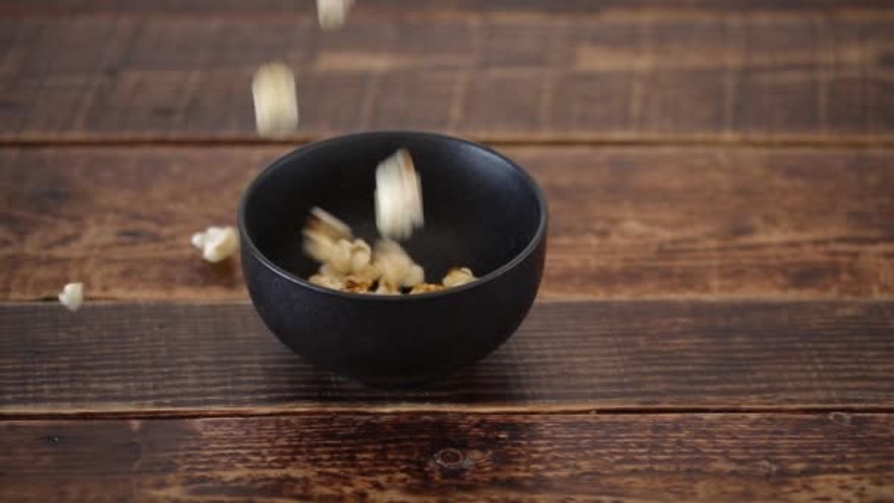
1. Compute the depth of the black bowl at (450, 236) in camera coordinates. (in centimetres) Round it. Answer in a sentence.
The camera is separated from the black bowl at (450, 236) by 81 centimetres.
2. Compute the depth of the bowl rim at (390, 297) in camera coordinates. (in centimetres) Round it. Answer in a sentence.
The camera is separated from the bowl rim at (390, 297) by 68 centimetres.
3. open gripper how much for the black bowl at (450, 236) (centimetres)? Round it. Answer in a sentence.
The true width of the black bowl at (450, 236) is 12 centimetres.
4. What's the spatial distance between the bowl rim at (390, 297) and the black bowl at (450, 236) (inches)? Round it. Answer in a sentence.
The straight-line distance between the bowl rim at (390, 297) and the black bowl at (450, 236) is 5 inches.
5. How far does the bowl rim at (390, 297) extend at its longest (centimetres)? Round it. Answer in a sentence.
The span of the bowl rim at (390, 297) along its longest direction is 12 centimetres.
